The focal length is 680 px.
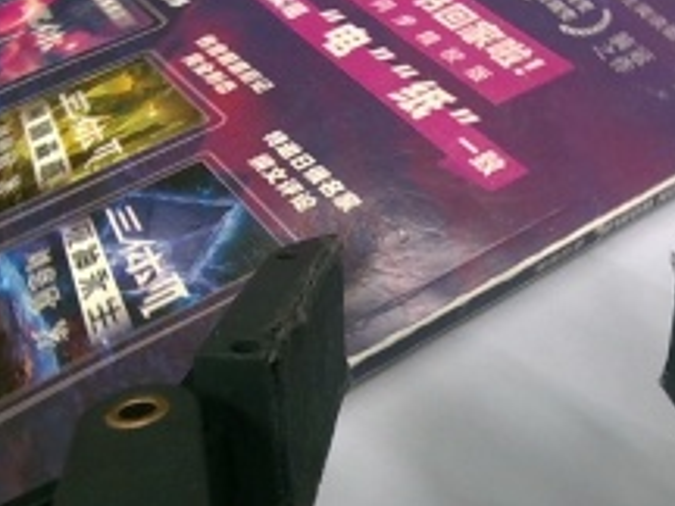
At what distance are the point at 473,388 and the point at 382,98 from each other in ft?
0.256

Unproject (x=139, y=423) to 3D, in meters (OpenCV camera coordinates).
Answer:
(-0.019, 0.017, 0.071)

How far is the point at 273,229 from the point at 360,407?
0.140ft

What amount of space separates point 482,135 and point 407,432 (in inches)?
2.80

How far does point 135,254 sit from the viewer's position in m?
0.156

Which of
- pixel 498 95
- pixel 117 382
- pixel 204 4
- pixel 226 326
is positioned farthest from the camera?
pixel 204 4

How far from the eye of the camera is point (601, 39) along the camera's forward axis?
0.549 ft

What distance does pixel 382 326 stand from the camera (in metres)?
0.133

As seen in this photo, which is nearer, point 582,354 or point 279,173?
point 582,354

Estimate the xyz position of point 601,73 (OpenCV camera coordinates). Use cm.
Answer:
(6.5, -4.5, 16.0)

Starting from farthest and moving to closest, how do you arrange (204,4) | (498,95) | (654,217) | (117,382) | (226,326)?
(204,4), (498,95), (654,217), (117,382), (226,326)

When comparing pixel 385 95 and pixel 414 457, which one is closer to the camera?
pixel 414 457

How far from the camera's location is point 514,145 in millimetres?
152

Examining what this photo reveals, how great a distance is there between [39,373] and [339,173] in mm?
73

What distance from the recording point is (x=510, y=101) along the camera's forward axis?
16.0 centimetres

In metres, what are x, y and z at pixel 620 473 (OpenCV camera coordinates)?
(0.050, 0.039, 0.113)

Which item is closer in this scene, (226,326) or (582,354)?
(226,326)

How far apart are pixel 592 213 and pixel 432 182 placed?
3.6cm

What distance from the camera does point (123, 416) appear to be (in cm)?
7.3

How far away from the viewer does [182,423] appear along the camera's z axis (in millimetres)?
70

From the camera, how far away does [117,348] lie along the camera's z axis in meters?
0.131

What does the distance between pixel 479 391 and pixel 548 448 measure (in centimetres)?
1.7

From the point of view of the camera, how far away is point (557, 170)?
0.145 m
